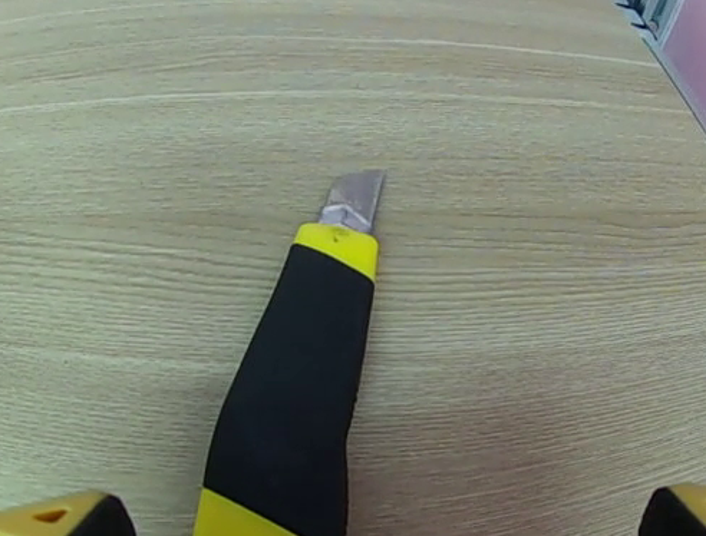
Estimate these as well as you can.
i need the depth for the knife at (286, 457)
15.1 centimeters or so.
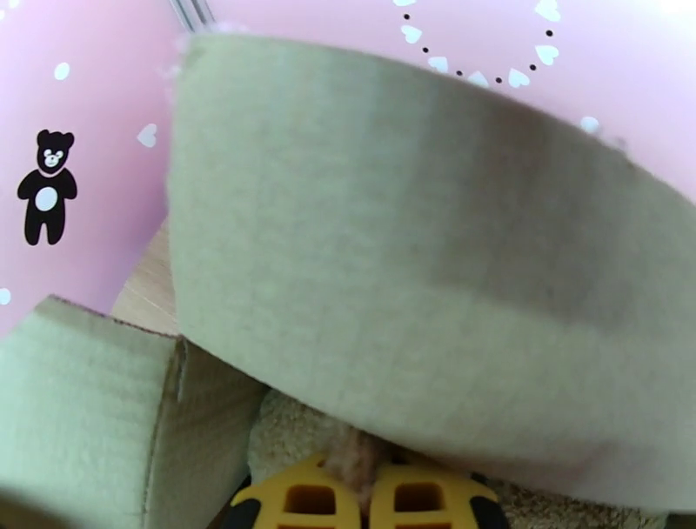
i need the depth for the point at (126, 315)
38.0 centimeters or so.
